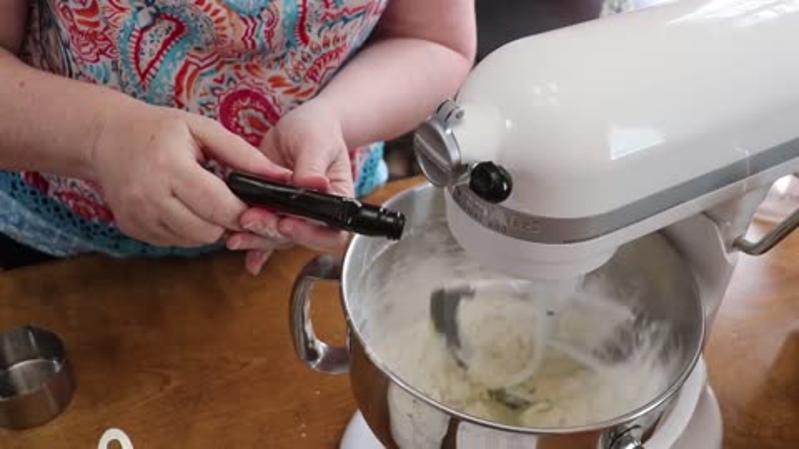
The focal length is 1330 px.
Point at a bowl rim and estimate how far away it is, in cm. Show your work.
Location: (520, 428)
Edge pixels: (343, 308), (669, 398)
Apparent size = √((669 - 343)² + (398 - 308)²) = 338 px
Actual size ≈ 20.6 cm
Depth = focal length × actual size / apparent size = 1330 × 20.6 / 338 = 81.1 cm
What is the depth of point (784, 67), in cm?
79.1
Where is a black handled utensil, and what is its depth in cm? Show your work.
Location: (318, 207)
Edge pixels: (227, 182), (403, 228)
Apparent size = √((403 - 227)² + (228 - 182)²) = 182 px
Actual size ≈ 11.9 cm
Depth = focal length × actual size / apparent size = 1330 × 11.9 / 182 = 87.0 cm
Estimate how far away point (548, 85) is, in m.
0.75
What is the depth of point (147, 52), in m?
1.06
